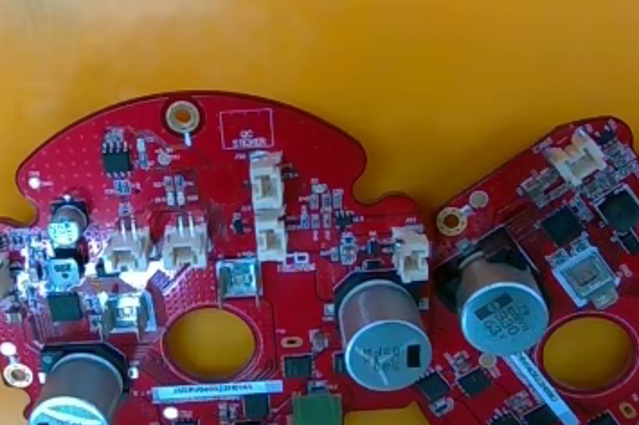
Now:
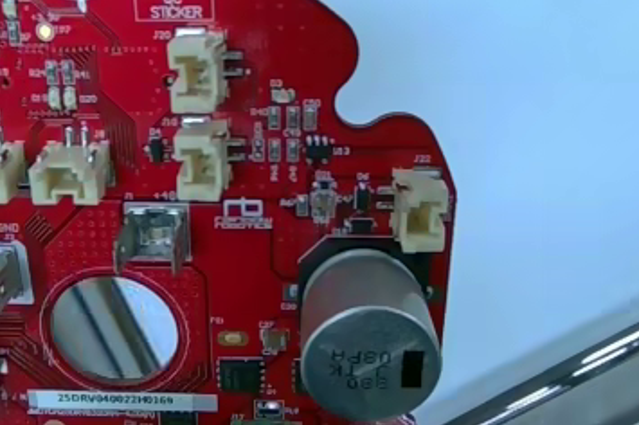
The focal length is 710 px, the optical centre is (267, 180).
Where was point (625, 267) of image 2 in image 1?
out of view
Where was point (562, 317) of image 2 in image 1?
out of view
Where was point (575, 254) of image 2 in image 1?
out of view
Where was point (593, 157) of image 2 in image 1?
out of view
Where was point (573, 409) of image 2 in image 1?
out of view
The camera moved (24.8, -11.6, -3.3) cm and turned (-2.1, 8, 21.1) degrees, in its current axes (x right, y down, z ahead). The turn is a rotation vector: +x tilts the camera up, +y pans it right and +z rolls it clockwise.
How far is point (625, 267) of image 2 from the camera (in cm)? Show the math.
Same point in image 1: out of view, so can't triangulate
Depth by eye ≈ 24.7 cm
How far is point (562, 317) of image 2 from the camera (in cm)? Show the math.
Same point in image 1: out of view, so can't triangulate
Depth by eye ≈ 24.6 cm
